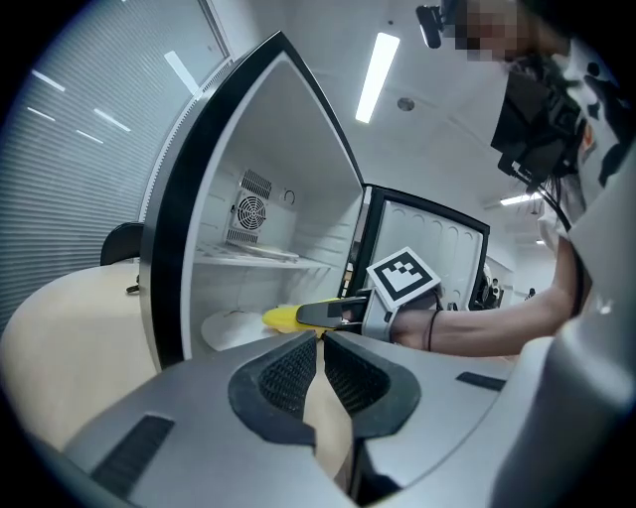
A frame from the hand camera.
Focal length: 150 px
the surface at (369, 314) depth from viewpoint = 151 millimeters
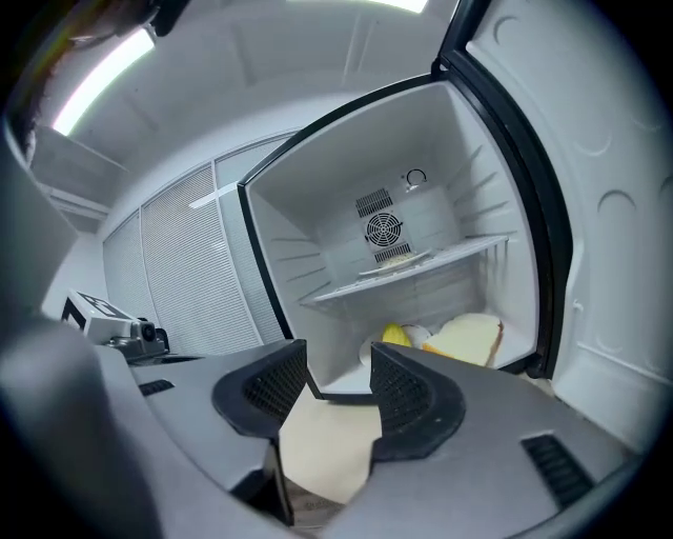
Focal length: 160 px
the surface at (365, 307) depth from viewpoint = 419 millimeters
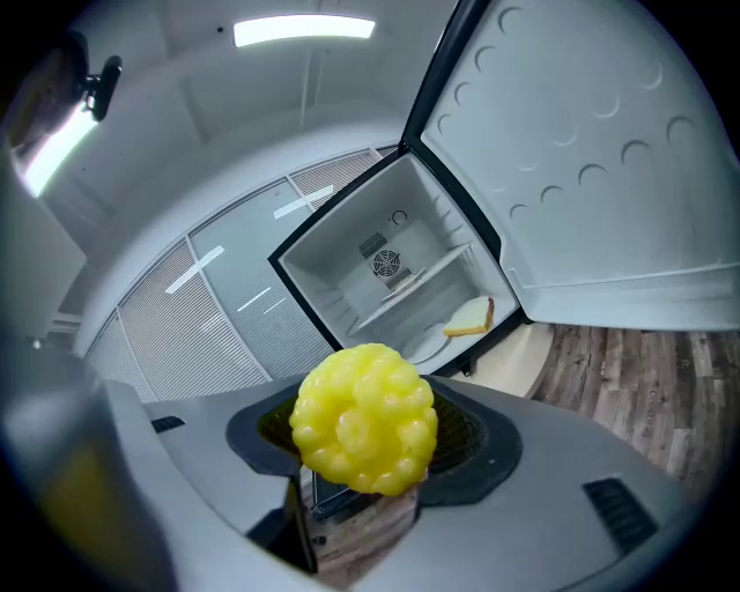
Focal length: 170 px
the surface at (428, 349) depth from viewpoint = 414 millimeters
